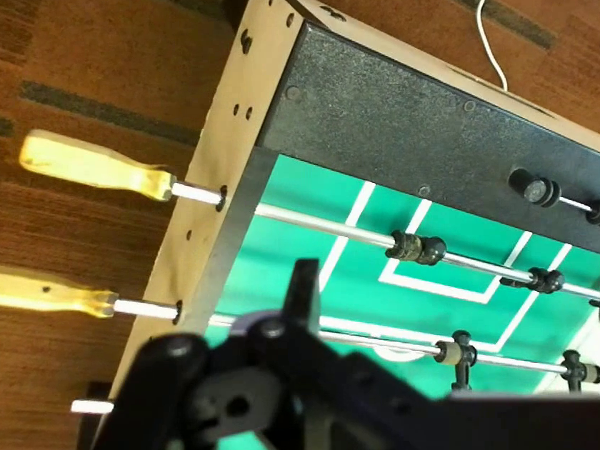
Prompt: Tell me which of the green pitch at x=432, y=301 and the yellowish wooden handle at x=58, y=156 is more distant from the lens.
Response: Farther: the green pitch

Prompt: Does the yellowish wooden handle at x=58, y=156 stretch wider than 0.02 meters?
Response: Yes

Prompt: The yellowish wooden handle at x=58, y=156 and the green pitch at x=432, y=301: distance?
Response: Estimated: 56.0 centimeters.

